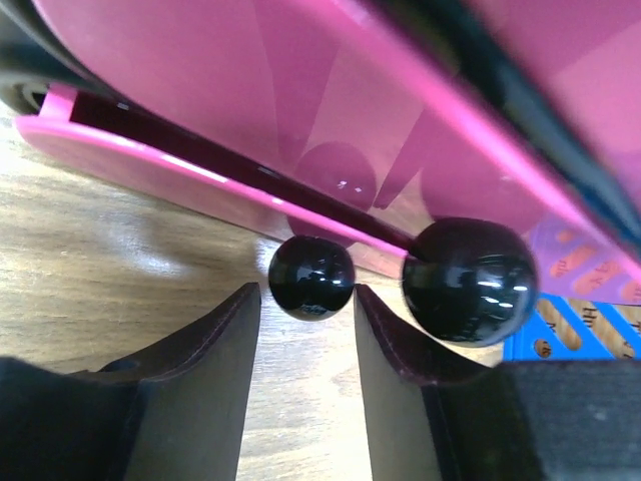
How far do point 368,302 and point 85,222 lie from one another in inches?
3.69

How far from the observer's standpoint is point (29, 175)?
11.6 centimetres

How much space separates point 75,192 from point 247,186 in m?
0.068

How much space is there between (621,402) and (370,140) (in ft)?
0.145

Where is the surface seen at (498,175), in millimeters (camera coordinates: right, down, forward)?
(28, -11, 63)

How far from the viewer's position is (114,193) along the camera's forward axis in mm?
130

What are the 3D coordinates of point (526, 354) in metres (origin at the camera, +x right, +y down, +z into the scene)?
(0.148, 0.079, 0.283)

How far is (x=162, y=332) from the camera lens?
141 millimetres

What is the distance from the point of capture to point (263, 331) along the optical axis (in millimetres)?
168

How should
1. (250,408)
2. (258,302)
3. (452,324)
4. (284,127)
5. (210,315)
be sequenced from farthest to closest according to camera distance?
(250,408), (258,302), (210,315), (452,324), (284,127)

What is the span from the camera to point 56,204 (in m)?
0.120

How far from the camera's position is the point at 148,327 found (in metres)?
0.138

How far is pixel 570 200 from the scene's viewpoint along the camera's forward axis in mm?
69

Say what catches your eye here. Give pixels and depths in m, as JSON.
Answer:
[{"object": "lowest drawer", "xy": [200, 186], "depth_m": 0.097}]

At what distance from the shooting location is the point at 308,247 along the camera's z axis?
0.402ft

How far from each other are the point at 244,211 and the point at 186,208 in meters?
0.041

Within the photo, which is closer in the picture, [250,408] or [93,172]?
[93,172]

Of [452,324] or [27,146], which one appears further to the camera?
[27,146]
